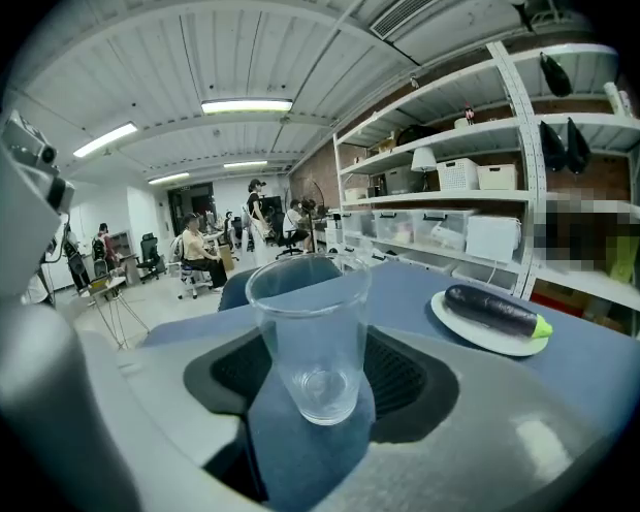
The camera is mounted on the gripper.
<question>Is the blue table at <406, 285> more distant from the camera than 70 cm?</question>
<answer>no</answer>
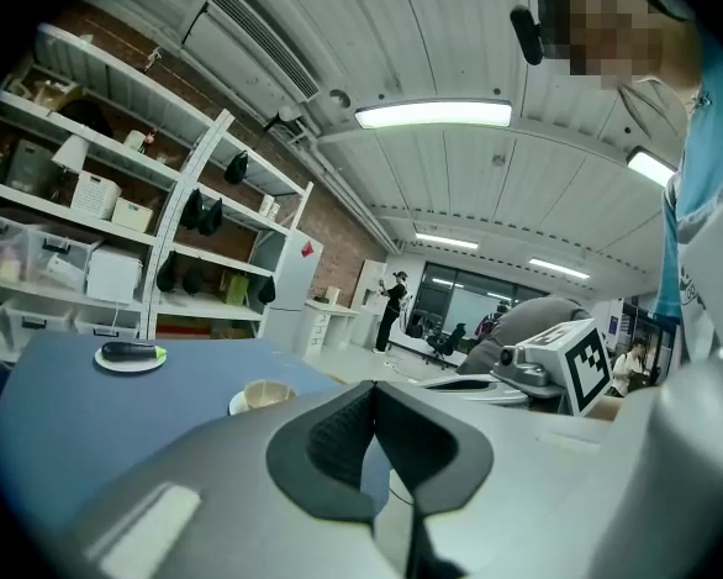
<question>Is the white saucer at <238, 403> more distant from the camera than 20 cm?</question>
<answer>yes</answer>
